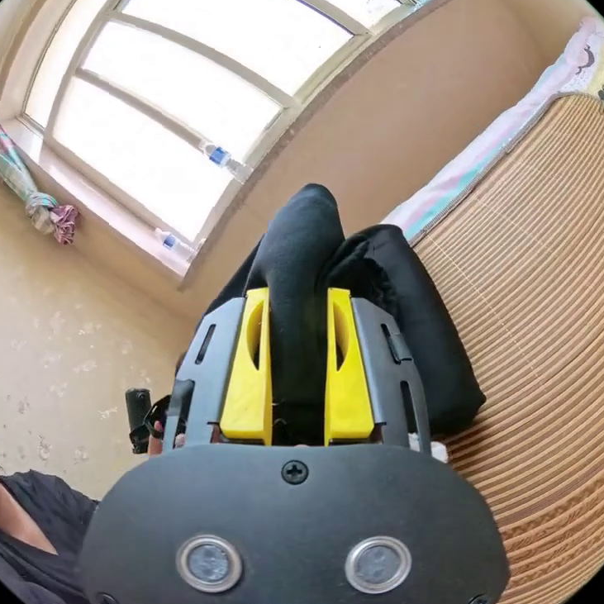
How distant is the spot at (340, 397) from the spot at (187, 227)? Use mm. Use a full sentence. The estimated distance from the spot at (340, 397) to the spot at (187, 227) is 1207 millimetres.
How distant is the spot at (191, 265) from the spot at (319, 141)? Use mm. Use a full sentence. The estimated distance from the spot at (191, 265) to the spot at (319, 141) is 766 millimetres.
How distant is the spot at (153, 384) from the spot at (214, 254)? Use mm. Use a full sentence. The estimated distance from the spot at (153, 384) to the spot at (214, 254) is 679 millimetres.
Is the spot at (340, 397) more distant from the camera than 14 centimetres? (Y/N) N.
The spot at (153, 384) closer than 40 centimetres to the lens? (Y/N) N.
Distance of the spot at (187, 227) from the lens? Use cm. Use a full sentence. The spot at (187, 227) lies at roughly 104.2 centimetres from the camera.
